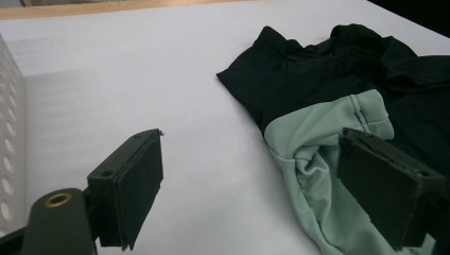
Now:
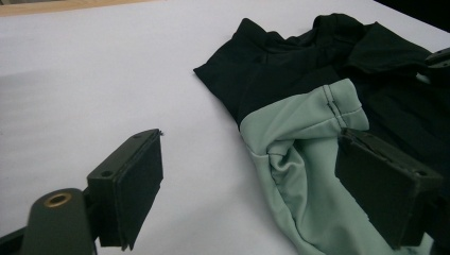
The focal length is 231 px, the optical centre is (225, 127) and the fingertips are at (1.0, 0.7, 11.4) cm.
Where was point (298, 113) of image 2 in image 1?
[326, 120]
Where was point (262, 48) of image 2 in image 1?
[282, 55]
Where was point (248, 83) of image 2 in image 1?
[272, 90]
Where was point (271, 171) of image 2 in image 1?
[296, 175]
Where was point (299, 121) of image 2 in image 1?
[327, 128]
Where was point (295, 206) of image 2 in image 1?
[320, 210]
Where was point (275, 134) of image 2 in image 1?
[303, 140]
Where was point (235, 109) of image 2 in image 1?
[259, 115]
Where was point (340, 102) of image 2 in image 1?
[367, 112]
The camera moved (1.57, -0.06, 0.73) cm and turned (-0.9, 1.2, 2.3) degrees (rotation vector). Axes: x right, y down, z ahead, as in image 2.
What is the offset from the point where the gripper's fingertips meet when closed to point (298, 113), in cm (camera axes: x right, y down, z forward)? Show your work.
Match in image 1: (326, 120)
Lens distortion: small
Corrected for the turn = (326, 120) rotated by (0.9, -1.2, -2.3) degrees = (320, 113)
Shift in x = 320 - 298 = 22 px
Pixels from centre = 320 - 225 = 95 px
Depth = (focal length * move right - pixels from centre * move ahead) / shift = (231 * 1.57 - 95 * 0.73) / 22 = (362.67 - 69.35) / 22 = 293.32 / 22 = 13.3 cm
Right of the camera = (x - centre x) * depth / focal length = (298 - 225) * 13.3 / 231 = 4.2 cm
Down from the camera = (y - centre y) * depth / focal length = (113 - 127) * 13.3 / 231 = -0.8 cm
From the fingertips = (right, down, depth) - fingertips = (4.2, -0.8, 13.3) - (1.0, 0.7, 11.4) = (3.2, -1.5, 1.9) cm
Between the fingers? no
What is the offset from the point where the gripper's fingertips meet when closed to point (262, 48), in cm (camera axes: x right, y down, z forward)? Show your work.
Match in image 1: (282, 55)
Lens distortion: small
Corrected for the turn = (282, 55) rotated by (0.9, -1.2, -2.3) degrees = (274, 49)
Shift in x = 274 - 262 = 12 px
Pixels from centre = 274 - 225 = 49 px
Depth = (focal length * move right - pixels from centre * move ahead) / shift = (231 * 1.57 - 49 * 0.73) / 12 = (362.67 - 35.77) / 12 = 326.9 / 12 = 27.2 cm
Right of the camera = (x - centre x) * depth / focal length = (262 - 225) * 27.2 / 231 = 4.4 cm
Down from the camera = (y - centre y) * depth / focal length = (48 - 127) * 27.2 / 231 = -9.3 cm
From the fingertips = (right, down, depth) - fingertips = (4.4, -9.3, 27.2) - (1.0, 0.7, 11.4) = (3.4, -10.0, 15.8) cm
Between the fingers? no
